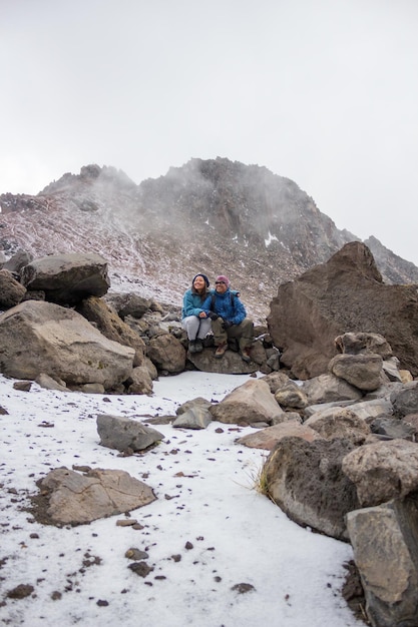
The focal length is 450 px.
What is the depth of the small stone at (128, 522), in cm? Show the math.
Opposite edges: (116, 523), (137, 521)
True size ≈ 13.4 cm
Apparent size = sqrt((137 - 116)^2 + (523 - 521)^2) = 21 px
Distance from the camera = focal length * true size / apparent size = 450 * 13.4 / 21 = 287.1 cm
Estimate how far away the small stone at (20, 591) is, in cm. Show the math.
Opposite edges: (7, 596), (33, 587)
True size ≈ 13.4 cm
Apparent size = sqrt((33 - 7)^2 + (596 - 587)^2) = 28 px
Distance from the camera = focal length * true size / apparent size = 450 * 13.4 / 28 = 215.4 cm
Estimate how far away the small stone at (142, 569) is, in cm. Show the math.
Opposite edges: (130, 563), (146, 577)
True size ≈ 10.9 cm
Apparent size = sqrt((146 - 130)^2 + (577 - 563)^2) = 21 px
Distance from the camera = focal length * true size / apparent size = 450 * 10.9 / 21 = 233.6 cm
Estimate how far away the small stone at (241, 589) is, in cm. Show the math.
Opposite edges: (232, 590), (253, 585)
True size ≈ 10.9 cm
Apparent size = sqrt((253 - 232)^2 + (590 - 585)^2) = 22 px
Distance from the camera = focal length * true size / apparent size = 450 * 10.9 / 22 = 223.0 cm
